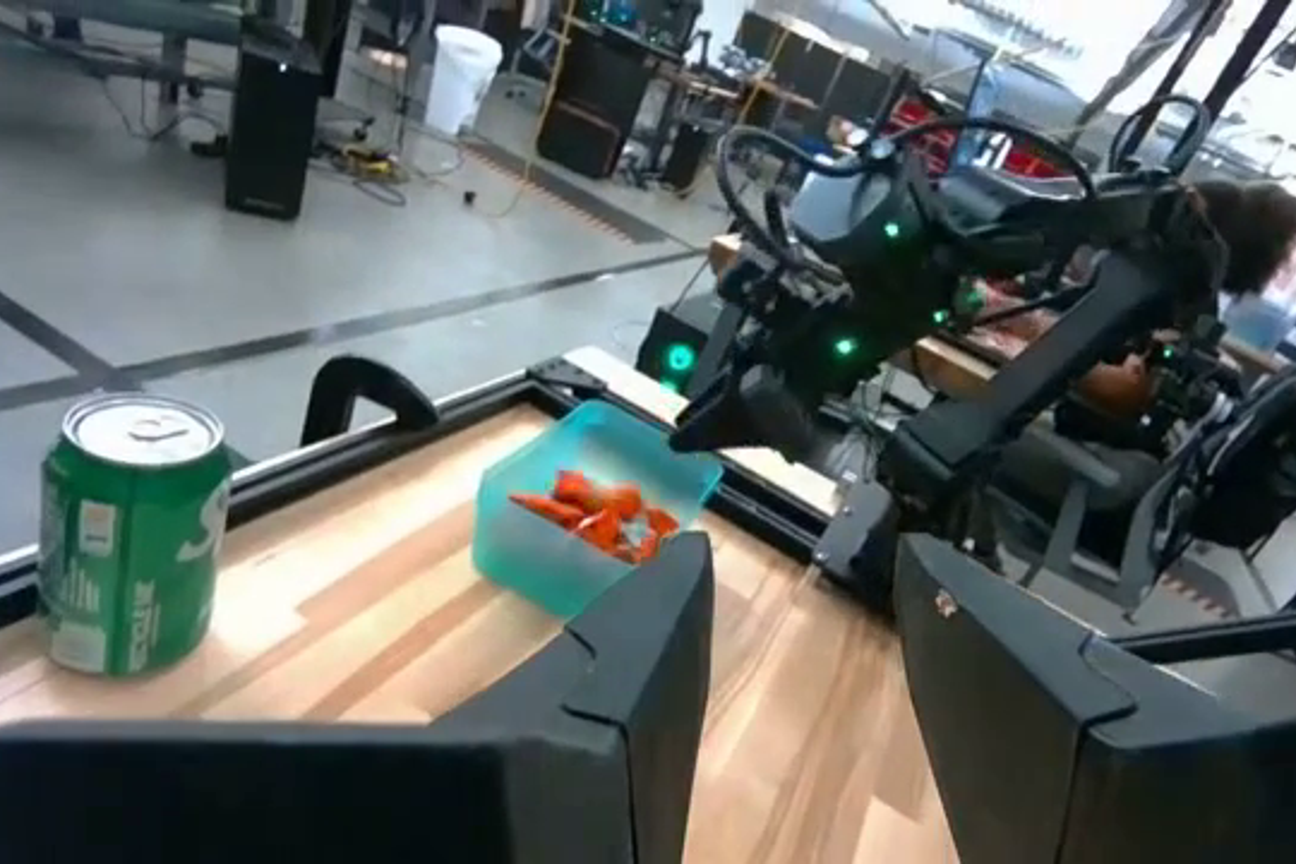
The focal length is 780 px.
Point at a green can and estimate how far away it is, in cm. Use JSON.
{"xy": [138, 466], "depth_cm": 30.8}
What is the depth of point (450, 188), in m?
4.264
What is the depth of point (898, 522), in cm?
66.5
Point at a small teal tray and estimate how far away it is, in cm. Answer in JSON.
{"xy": [601, 442], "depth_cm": 65.9}
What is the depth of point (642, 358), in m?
2.396
